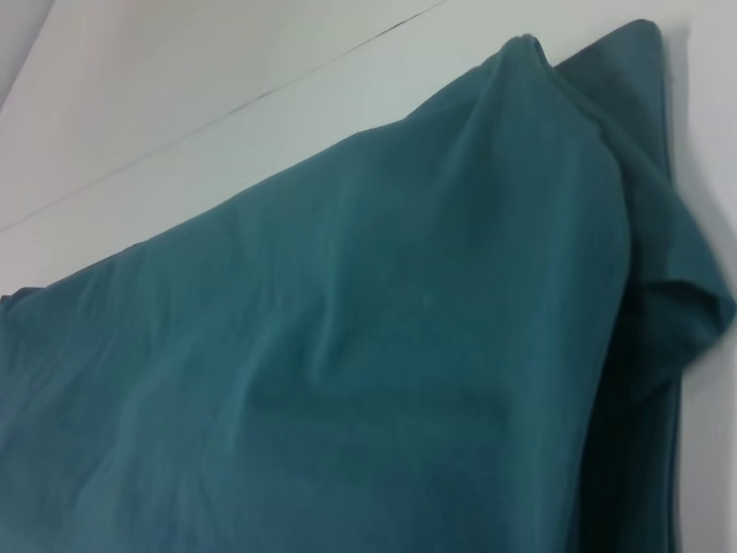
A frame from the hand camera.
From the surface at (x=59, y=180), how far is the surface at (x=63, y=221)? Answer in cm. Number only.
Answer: 8.4
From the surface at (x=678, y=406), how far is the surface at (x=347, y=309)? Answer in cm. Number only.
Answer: 14.0
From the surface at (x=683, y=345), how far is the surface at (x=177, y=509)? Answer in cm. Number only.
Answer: 22.5
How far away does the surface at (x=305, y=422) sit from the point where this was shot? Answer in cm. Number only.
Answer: 29.0
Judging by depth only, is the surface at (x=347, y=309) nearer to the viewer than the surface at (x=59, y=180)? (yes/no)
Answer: Yes
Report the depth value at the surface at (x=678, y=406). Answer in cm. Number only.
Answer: 21.4
